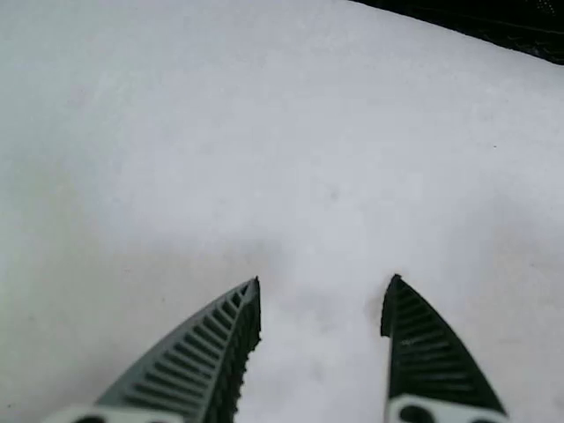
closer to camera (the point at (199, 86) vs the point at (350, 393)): the point at (350, 393)
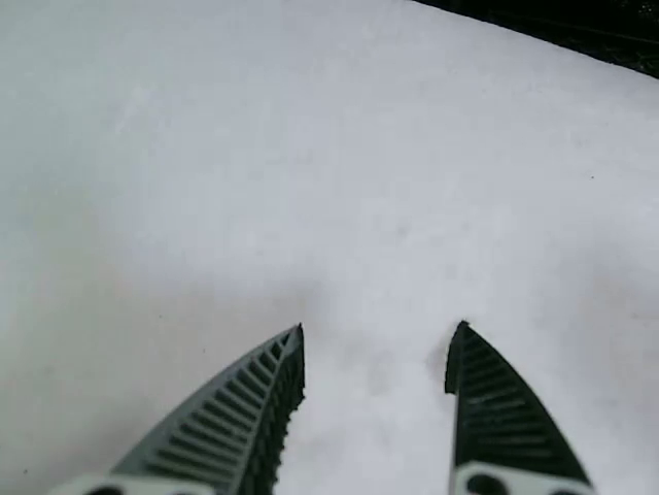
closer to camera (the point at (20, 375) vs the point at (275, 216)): the point at (20, 375)
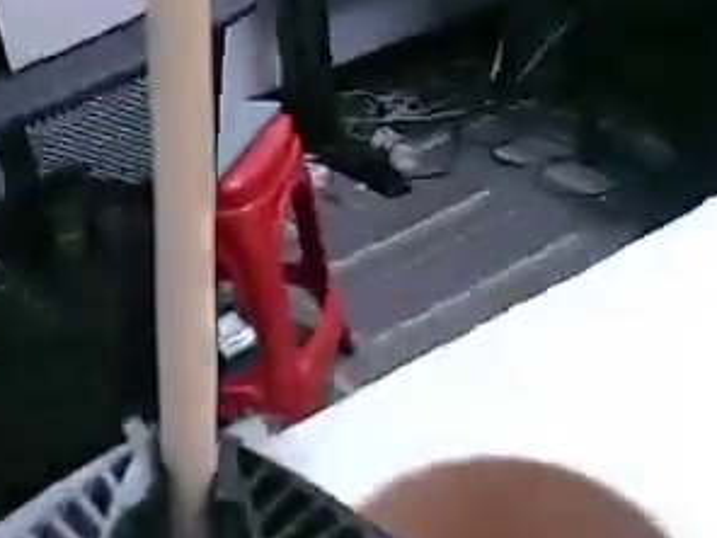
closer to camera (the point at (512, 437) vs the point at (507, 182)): the point at (512, 437)
